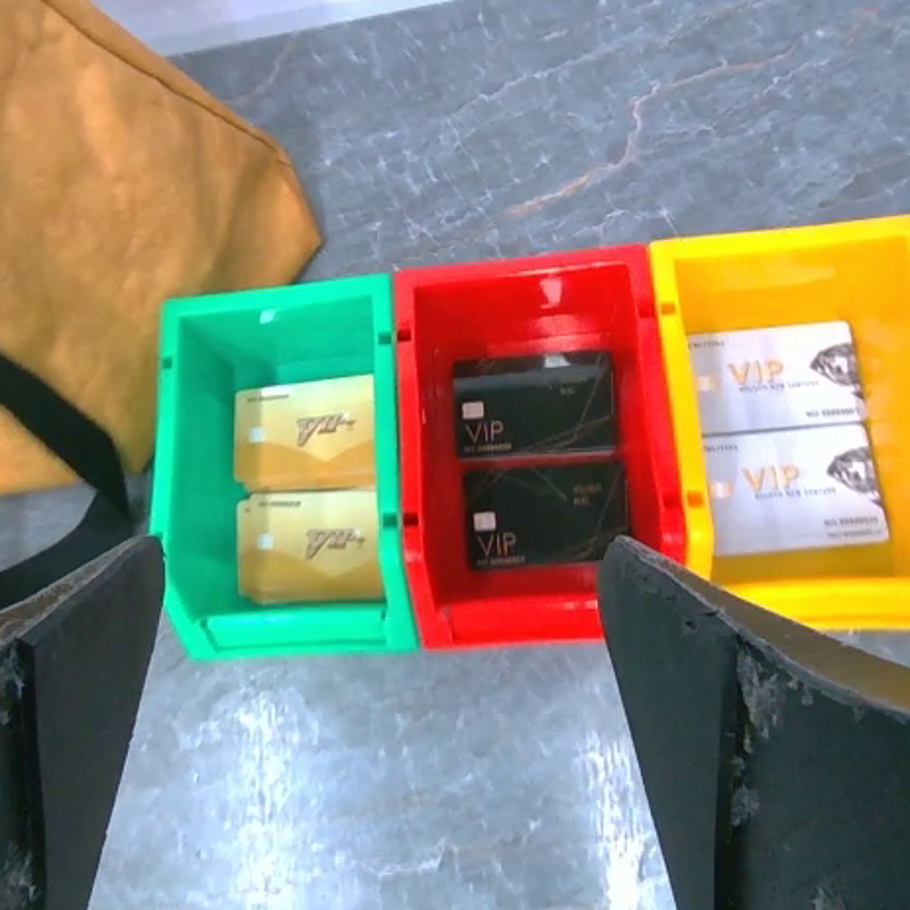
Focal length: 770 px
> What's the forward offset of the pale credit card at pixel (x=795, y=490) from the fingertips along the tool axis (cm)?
14.9 centimetres
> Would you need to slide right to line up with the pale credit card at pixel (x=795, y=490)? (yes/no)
yes
